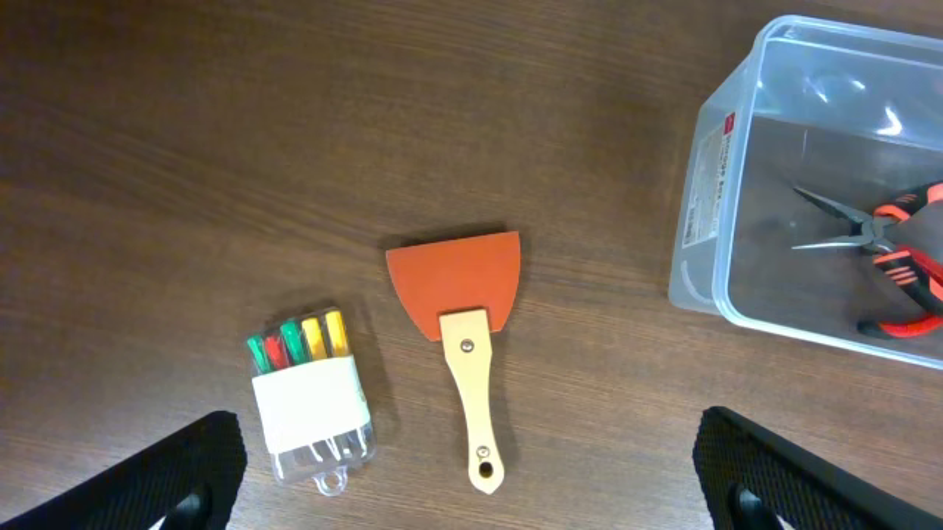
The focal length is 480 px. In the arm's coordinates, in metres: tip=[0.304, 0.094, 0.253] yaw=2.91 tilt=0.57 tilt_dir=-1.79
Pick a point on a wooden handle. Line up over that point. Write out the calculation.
Wooden handle: at (466, 333)
Where the gripper would land: (475, 351)
Gap right in the image ≈ -0.006 m
Gap up in the image ≈ 0.013 m
Image right, in the arm's axes = (cos(yaw), sin(yaw)) = (cos(2.91), sin(2.91)) = (-0.973, 0.230)
Image up, in the arm's axes = (-sin(yaw), cos(yaw)) = (-0.230, -0.973)
Move = gap right × image right + gap up × image up = -0.006 × (-0.973, 0.230) + 0.013 × (-0.230, -0.973) = (0.003, -0.014) m
Goal = tip + move = (0.304, 0.094) + (0.003, -0.014) = (0.307, 0.080) m
Length of the move = √(0.003² + (-0.014)²) = 0.014 m
Lined up before the move (within 0.02 m)? 0.014 < 0.02, so yes
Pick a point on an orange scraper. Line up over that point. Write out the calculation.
Orange scraper: at (457, 274)
Where the gripper would land: (475, 351)
Gap right in the image ≈ -0.013 m
Gap up in the image ≈ 0.055 m
Image right, in the arm's axes = (cos(yaw), sin(yaw)) = (cos(2.91), sin(2.91)) = (-0.973, 0.230)
Image up, in the arm's axes = (-sin(yaw), cos(yaw)) = (-0.230, -0.973)
Move = gap right × image right + gap up × image up = -0.013 × (-0.973, 0.230) + 0.055 × (-0.230, -0.973) = (0.000, -0.057) m
Goal = tip + move = (0.304, 0.094) + (0.000, -0.057) = (0.304, 0.037) m
Length of the move = √(0.000² + (-0.057)²) = 0.057 m
Lined up before the move (within 0.02 m)? 0.057 ≥ 0.02, so no
